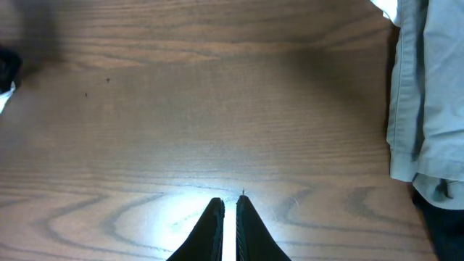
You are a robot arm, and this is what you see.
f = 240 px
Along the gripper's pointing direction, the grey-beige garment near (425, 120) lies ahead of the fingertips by 16.4 cm.
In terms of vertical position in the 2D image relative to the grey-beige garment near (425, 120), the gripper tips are further down.
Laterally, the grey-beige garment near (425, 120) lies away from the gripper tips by 21.2 cm right.
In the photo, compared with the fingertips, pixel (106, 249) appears lower.
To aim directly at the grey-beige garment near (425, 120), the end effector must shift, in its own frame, down.
